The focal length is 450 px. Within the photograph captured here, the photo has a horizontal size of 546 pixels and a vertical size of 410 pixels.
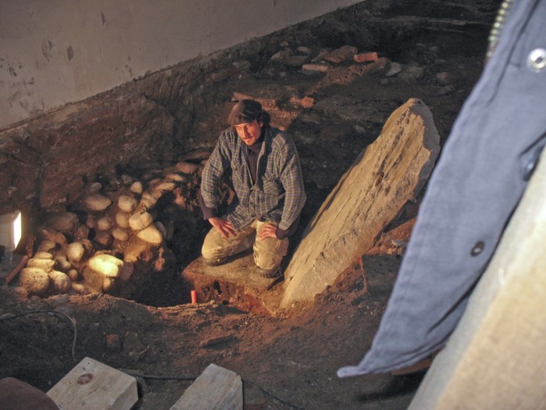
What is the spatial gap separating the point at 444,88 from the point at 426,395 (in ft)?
18.2

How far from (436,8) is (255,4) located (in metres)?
4.72

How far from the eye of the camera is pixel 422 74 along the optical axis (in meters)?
6.40

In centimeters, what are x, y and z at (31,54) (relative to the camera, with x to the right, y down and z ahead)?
(-203, -126, 380)

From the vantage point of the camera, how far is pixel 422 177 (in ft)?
10.7

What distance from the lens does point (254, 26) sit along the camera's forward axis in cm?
677

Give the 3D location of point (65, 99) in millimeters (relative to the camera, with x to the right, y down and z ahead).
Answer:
(-1937, -979, 4213)

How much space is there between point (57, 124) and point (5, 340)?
207cm

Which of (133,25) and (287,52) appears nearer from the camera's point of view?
(133,25)

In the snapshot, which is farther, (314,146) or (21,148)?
(314,146)

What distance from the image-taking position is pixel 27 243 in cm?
402

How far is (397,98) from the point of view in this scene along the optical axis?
5772 mm

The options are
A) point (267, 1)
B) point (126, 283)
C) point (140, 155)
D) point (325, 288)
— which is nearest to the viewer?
point (325, 288)

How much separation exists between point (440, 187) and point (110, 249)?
4141 millimetres

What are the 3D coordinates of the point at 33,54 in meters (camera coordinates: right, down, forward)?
(-2.02, -1.27, 3.82)

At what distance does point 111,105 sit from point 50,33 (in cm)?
88

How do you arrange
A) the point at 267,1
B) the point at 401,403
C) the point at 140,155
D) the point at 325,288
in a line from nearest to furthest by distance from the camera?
the point at 401,403 → the point at 325,288 → the point at 140,155 → the point at 267,1

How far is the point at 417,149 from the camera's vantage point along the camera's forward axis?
338 centimetres

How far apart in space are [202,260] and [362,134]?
2.36m

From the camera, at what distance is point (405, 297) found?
38.7 inches

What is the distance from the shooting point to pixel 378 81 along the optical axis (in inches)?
247

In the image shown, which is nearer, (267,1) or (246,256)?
(246,256)

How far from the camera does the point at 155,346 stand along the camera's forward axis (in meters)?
3.07
